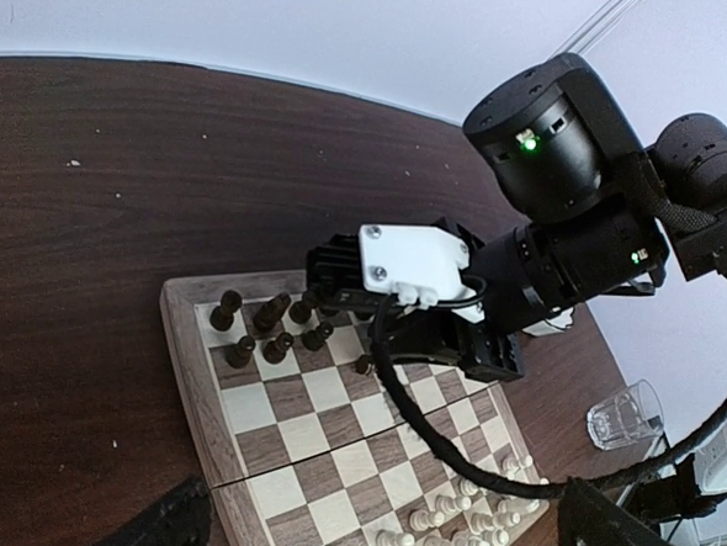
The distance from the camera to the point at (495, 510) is 30.7 cm.
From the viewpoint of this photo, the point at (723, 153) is 14.0 cm away.
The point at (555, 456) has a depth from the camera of 42.0 cm.
